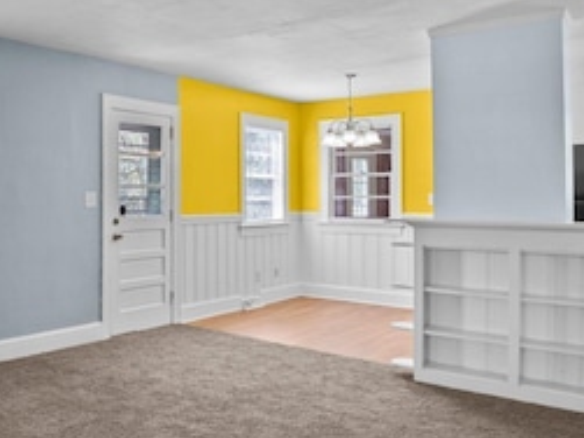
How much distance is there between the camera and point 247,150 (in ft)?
26.2

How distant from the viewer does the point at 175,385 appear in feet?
14.9

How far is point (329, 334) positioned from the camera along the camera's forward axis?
655cm

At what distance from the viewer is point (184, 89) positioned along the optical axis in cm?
691

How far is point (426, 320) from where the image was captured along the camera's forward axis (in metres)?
5.12

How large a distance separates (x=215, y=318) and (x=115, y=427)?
357cm

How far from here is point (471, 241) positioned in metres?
4.95

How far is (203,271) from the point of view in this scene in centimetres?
717

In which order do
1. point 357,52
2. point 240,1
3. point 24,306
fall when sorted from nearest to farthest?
1. point 240,1
2. point 24,306
3. point 357,52

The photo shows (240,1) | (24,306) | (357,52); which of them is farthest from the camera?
(357,52)

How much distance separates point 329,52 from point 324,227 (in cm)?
317

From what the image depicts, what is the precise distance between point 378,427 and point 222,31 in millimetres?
2938

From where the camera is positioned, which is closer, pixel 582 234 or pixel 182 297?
pixel 582 234

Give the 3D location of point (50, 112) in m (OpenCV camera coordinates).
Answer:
(-1.99, -0.87, 5.29)

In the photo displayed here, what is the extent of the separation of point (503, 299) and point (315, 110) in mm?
4562

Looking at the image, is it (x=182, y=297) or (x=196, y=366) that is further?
(x=182, y=297)

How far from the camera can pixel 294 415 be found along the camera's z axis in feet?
13.3

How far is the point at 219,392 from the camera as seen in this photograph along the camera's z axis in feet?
14.6

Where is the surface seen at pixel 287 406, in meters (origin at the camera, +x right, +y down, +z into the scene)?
(-0.06, 1.13, 4.24)

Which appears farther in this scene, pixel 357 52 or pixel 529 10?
pixel 357 52

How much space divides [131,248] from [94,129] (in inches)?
46.6

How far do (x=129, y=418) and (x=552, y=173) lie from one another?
3182 millimetres

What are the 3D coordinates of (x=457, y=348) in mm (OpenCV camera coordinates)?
(1082, 891, 5131)
